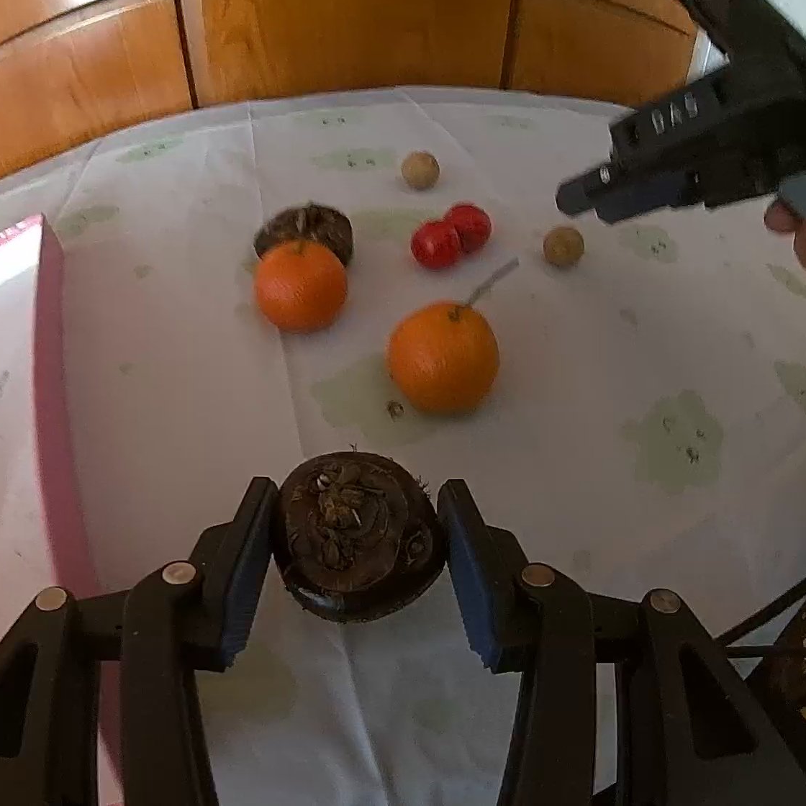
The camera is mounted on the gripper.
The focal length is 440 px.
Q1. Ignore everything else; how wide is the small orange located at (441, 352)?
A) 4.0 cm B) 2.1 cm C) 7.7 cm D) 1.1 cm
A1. A

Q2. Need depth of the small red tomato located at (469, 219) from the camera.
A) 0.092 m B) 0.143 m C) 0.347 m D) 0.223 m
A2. D

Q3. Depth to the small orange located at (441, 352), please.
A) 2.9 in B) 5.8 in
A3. B

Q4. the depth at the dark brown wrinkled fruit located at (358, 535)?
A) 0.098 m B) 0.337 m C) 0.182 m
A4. A

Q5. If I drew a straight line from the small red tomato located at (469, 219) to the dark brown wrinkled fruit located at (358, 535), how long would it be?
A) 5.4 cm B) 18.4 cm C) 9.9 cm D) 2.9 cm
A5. B

